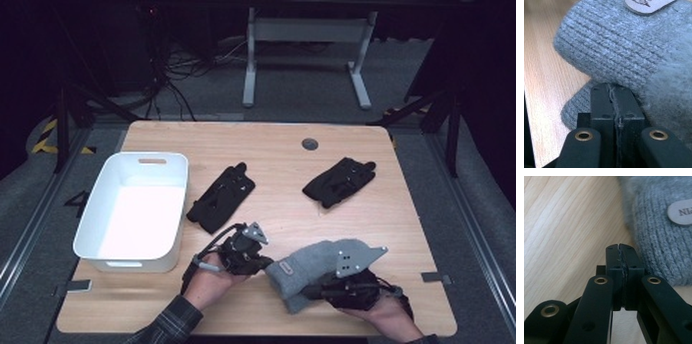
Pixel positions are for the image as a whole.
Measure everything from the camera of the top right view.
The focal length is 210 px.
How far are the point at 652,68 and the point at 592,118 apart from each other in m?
0.048

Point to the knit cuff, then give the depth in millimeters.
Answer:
[613, 41], 117 millimeters

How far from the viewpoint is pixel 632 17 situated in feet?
0.397

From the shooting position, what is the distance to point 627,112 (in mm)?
79

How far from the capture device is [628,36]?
116 mm

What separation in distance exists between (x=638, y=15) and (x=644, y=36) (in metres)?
0.016

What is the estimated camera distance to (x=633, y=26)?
0.386 ft

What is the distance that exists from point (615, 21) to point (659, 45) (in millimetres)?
28

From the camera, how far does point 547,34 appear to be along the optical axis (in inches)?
8.98

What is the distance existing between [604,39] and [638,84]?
0.032 meters

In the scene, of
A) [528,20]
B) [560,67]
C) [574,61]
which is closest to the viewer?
[574,61]

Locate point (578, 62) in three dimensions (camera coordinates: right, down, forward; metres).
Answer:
(-0.018, -0.013, 0.128)

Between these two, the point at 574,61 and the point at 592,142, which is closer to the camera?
the point at 592,142

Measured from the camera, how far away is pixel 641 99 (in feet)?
0.327

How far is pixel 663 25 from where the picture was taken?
117 millimetres

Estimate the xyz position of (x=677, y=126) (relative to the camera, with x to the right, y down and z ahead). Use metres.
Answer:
(0.034, 0.021, 0.106)

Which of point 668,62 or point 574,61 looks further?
point 574,61

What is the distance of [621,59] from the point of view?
11.5 cm
